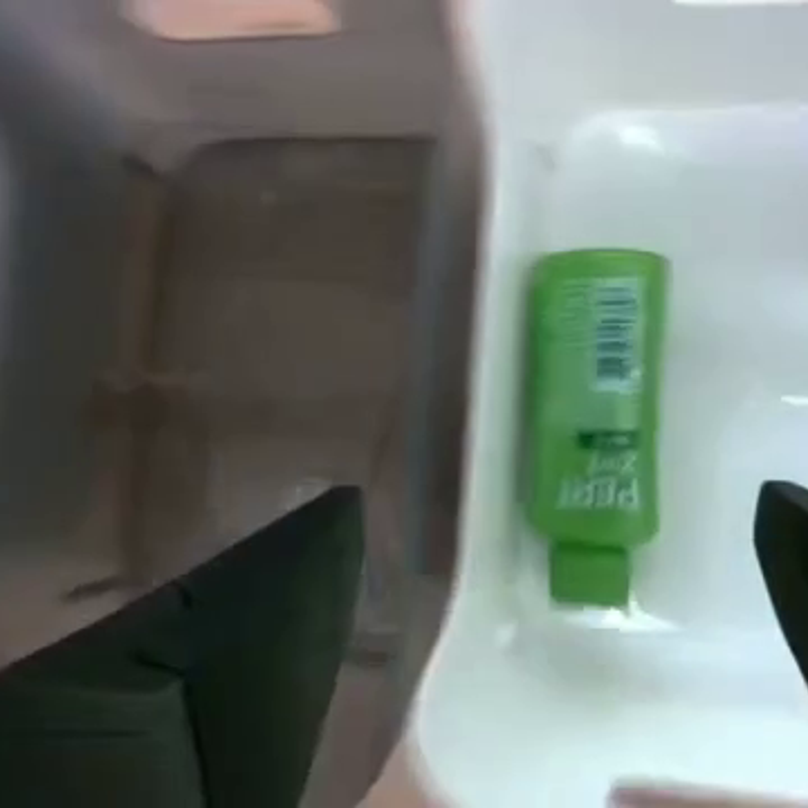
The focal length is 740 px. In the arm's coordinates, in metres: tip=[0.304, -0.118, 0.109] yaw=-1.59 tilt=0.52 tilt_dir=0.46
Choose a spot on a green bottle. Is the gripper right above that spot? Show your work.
Green bottle: at (595, 420)
Where the gripper would land: (635, 502)
Offset right in the image ≈ -0.010 m
Offset up in the image ≈ 0.022 m
Image right, in the arm's axes = (cos(yaw), sin(yaw)) = (cos(-1.59), sin(-1.59)) = (-0.019, -1.000)
Image up, in the arm's axes = (-sin(yaw), cos(yaw)) = (1.000, -0.019)
Move = offset right × image right + offset up × image up = -0.010 × (-0.019, -1.000) + 0.022 × (1.000, -0.019) = (0.022, 0.010) m
Target = tip + move = (0.304, -0.118) + (0.022, 0.010) = (0.326, -0.108) m
Distance to move = √(0.022² + 0.010²) = 0.024 m
Lined up (within 0.02 m)? 0.024 ≥ 0.02, so no
